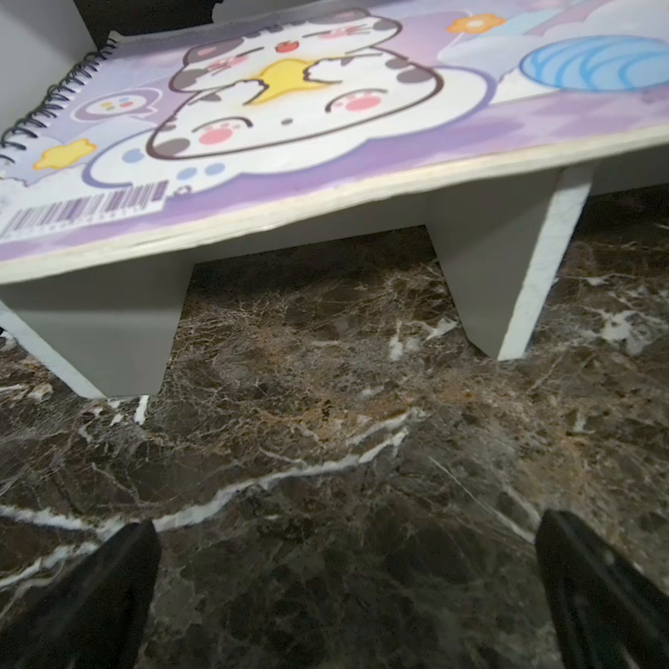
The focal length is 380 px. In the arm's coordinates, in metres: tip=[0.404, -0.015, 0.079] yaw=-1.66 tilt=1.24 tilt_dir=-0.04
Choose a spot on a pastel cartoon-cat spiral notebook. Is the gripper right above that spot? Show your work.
Pastel cartoon-cat spiral notebook: at (225, 131)
Where the gripper would land: (361, 594)
Offset right in the image ≈ -0.025 m
Offset up in the image ≈ 0.092 m
Image right, in the arm's axes = (cos(yaw), sin(yaw)) = (cos(-1.66), sin(-1.66)) = (-0.089, -0.996)
Image up, in the arm's axes = (-sin(yaw), cos(yaw)) = (0.996, -0.089)
Move = offset right × image right + offset up × image up = -0.025 × (-0.089, -0.996) + 0.092 × (0.996, -0.089) = (0.094, 0.017) m
Goal = tip + move = (0.404, -0.015) + (0.094, 0.017) = (0.498, 0.002) m
Length of the move = √(0.094² + 0.017²) = 0.096 m
Lined up (within 0.02 m)? 0.096 ≥ 0.02, so no
